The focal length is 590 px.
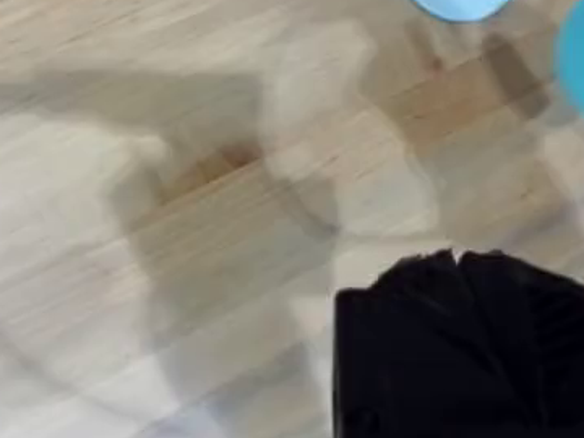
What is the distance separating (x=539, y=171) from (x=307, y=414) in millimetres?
273

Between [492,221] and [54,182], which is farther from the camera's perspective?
[492,221]

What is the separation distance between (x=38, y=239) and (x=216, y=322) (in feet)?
0.431

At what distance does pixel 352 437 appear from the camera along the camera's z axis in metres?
0.123

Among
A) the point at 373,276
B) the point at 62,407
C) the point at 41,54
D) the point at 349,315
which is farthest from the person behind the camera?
the point at 373,276

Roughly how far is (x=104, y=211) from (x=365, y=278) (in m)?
0.196

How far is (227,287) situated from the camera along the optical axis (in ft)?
1.403

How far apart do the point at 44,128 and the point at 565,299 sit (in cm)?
33.6

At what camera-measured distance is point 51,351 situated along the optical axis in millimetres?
404

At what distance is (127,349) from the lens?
0.415 m

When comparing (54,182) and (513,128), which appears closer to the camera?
(54,182)

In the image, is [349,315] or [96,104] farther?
[96,104]

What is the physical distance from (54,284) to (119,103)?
0.128m

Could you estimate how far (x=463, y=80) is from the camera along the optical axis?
0.456m

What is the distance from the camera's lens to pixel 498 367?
0.462 ft

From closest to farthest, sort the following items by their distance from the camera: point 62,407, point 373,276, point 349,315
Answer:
1. point 349,315
2. point 62,407
3. point 373,276

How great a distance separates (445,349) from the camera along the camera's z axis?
0.480ft

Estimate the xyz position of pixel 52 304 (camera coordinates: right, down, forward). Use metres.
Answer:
(-0.158, 0.057, 0.401)

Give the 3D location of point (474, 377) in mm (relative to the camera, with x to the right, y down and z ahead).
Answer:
(43, 37, 136)

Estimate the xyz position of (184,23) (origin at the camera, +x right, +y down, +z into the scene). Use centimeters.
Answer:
(-7.2, -13.1, 40.2)

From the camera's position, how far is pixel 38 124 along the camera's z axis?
15.24 inches

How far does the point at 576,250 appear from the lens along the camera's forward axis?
498 mm

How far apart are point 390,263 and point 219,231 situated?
13.5cm
